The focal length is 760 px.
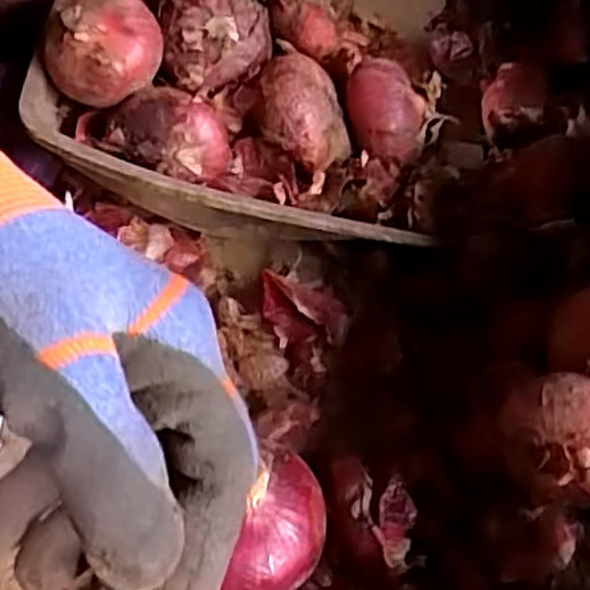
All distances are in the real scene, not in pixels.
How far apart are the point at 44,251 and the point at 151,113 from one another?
46.0cm

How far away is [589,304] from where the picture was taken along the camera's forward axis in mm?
490

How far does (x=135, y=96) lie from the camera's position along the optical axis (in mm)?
620

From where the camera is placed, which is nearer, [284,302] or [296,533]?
[296,533]

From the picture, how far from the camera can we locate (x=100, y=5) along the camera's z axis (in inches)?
24.34

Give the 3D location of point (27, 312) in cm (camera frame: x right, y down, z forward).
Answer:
(-5.9, 0.4, 16.8)

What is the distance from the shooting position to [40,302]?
0.559 ft

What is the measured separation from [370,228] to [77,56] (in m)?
0.270

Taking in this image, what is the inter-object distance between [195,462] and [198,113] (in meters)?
0.469

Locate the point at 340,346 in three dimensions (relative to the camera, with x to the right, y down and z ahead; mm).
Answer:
(37, 42, 621)

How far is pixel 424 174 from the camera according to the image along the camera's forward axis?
0.669 m

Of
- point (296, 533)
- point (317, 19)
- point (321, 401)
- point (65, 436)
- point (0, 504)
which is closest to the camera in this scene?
point (65, 436)

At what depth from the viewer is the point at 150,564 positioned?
0.179m

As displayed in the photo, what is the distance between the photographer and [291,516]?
0.472 metres

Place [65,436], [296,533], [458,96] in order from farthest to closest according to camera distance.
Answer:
[458,96], [296,533], [65,436]

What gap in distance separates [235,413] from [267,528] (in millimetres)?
285

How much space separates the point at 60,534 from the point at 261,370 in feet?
1.286

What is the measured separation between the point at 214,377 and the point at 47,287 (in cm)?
4.8

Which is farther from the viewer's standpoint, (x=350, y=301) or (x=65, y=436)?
(x=350, y=301)

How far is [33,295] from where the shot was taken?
6.71 inches

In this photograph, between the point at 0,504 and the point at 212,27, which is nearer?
the point at 0,504

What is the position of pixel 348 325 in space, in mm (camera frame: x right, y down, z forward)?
(44, 26, 633)

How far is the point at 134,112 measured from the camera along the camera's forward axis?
62.0cm
